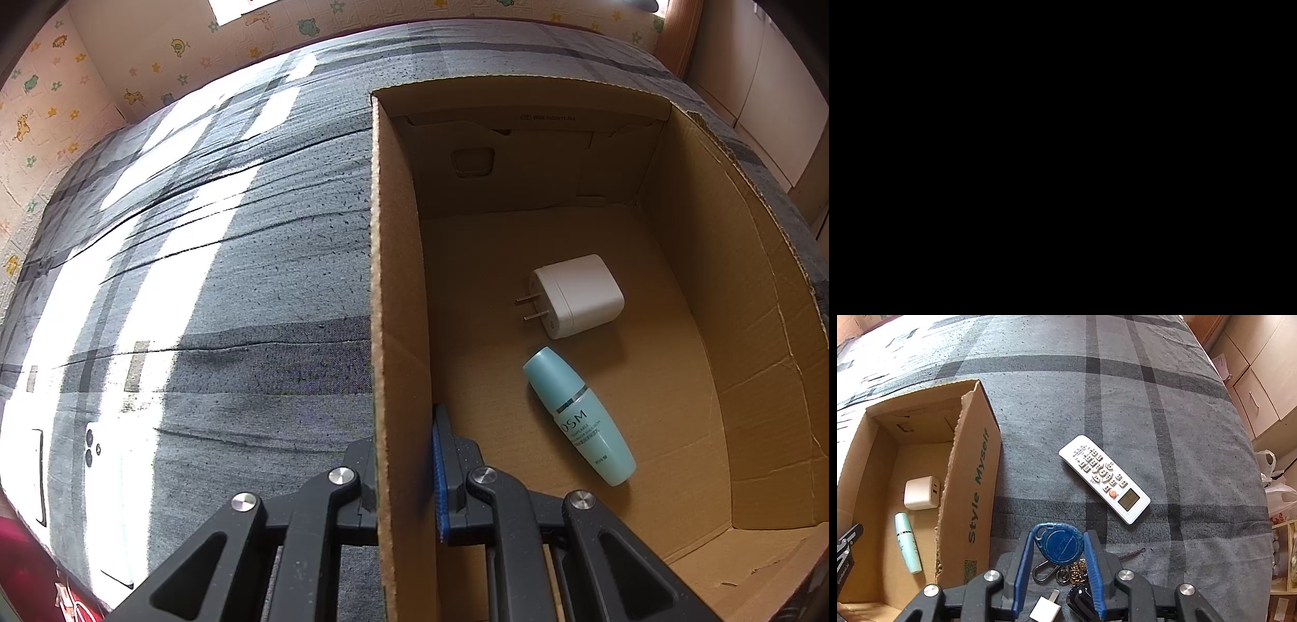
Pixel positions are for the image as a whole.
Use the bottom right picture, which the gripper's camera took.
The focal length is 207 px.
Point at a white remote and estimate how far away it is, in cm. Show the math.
Position in the image: (1104, 479)
Edge pixels: (1070, 441), (1141, 513)
Size in the image = √((1141 - 1070)² + (513 - 441)²) = 101 px
Actual size ≈ 13.6 cm
Distance from the camera = focal length × actual size / size in the image = 207 × 13.6 / 101 = 27.9 cm
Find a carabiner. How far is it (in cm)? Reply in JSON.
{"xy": [1044, 574], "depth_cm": 23.5}
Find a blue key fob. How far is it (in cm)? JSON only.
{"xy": [1061, 546], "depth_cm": 11.7}
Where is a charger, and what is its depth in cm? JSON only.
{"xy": [922, 493], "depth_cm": 23.5}
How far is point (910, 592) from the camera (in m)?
0.212
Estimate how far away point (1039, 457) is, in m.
0.284
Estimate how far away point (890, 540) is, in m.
0.237
